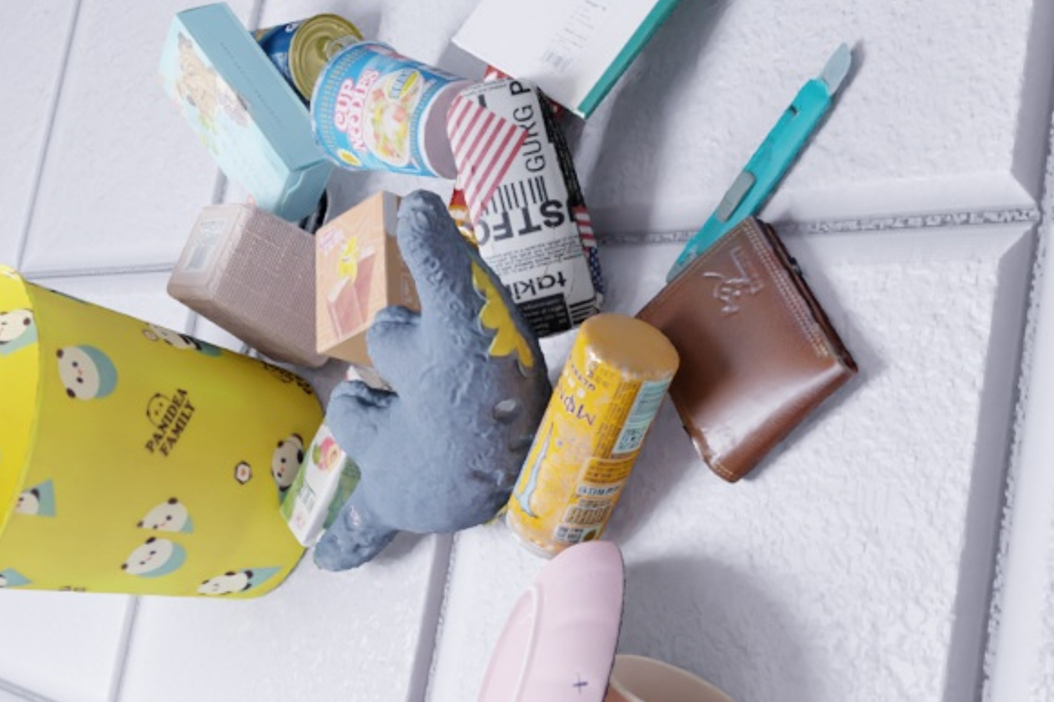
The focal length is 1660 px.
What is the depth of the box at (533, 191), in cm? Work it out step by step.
Opposite edges: (479, 82), (557, 333)
True size ≈ 16.5 cm
Size in pixels = √((557 - 479)² + (333 - 82)²) = 263 px
Distance from the camera = focal length × true size / size in pixels = 1660 × 16.5 / 263 = 104.1 cm
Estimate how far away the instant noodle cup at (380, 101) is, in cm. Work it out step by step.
Opposite edges: (310, 97), (445, 119)
True size ≈ 9.8 cm
Size in pixels = √((445 - 310)² + (119 - 97)²) = 137 px
Distance from the camera = focal length × true size / size in pixels = 1660 × 9.8 / 137 = 118.7 cm
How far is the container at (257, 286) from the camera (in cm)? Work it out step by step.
Opposite edges: (167, 281), (327, 361)
True size ≈ 13.4 cm
Size in pixels = √((327 - 167)² + (361 - 281)²) = 179 px
Distance from the camera = focal length × true size / size in pixels = 1660 × 13.4 / 179 = 124.3 cm
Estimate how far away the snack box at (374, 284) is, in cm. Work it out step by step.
Opposite edges: (370, 195), (370, 379)
True size ≈ 12.5 cm
Size in pixels = 379 - 195 = 184 px
Distance from the camera = focal length × true size / size in pixels = 1660 × 12.5 / 184 = 112.8 cm
